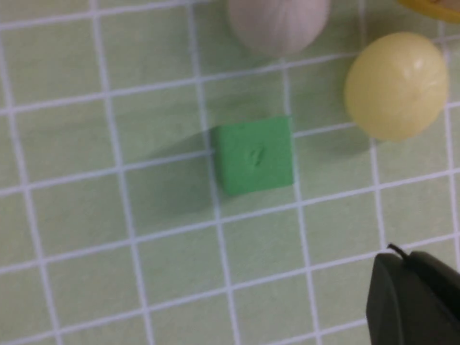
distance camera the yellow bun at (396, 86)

219 mm.

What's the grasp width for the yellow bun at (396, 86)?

55 mm.

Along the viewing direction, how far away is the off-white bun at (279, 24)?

212 mm.

